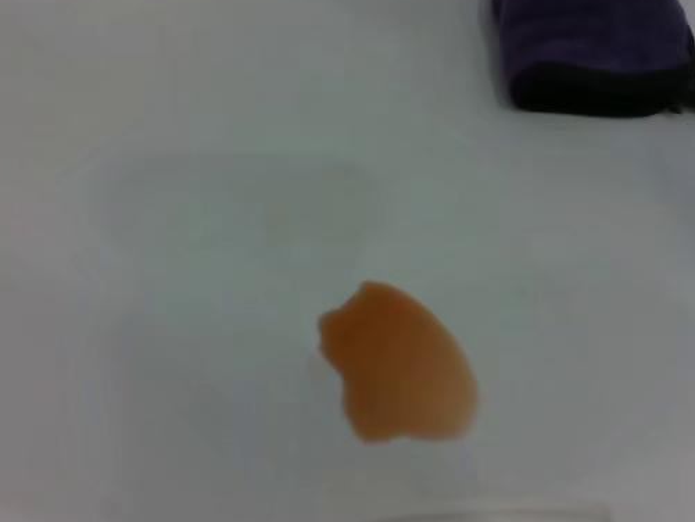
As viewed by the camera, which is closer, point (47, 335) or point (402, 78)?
point (47, 335)

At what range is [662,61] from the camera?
0.397 meters

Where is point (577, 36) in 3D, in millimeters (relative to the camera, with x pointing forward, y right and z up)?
(390, 103, 101)

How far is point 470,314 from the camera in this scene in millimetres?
317

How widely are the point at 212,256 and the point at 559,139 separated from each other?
0.567 ft

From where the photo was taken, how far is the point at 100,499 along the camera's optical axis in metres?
0.247

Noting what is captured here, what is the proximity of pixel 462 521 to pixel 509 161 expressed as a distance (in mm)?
165

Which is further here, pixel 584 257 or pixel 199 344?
pixel 584 257

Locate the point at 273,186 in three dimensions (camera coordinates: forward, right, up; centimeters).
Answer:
(33.2, -2.9, 2.9)

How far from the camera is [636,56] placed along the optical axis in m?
0.394

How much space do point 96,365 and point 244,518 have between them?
6.9 cm

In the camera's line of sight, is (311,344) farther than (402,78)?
No

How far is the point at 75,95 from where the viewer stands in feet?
1.105

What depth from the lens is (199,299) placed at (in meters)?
0.294

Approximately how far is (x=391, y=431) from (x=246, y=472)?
0.168 feet

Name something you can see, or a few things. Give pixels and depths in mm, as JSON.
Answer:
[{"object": "rag", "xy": [588, 27], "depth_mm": 392}, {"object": "blot", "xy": [401, 363], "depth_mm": 298}]

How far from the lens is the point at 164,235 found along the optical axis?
1.005ft

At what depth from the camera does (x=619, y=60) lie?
39.1 cm
